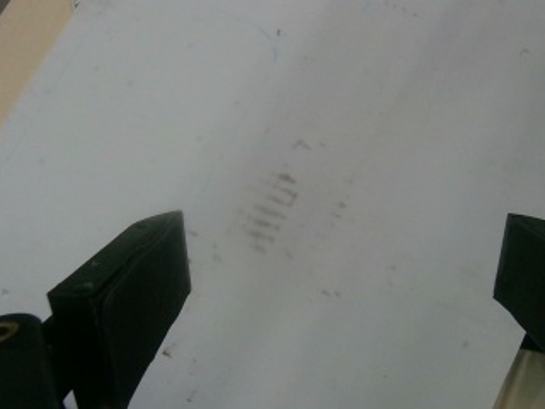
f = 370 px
Under 5 inches from the camera, pixel <261, 254>? Return JSON. -> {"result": false}
Say which is nearer to the lens: pixel <397, 222> or pixel <67, 65>. Return JSON. -> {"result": "pixel <397, 222>"}
dist pixel <394, 166> to pixel <322, 179> in inches? Return JSON. -> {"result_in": 2.6}
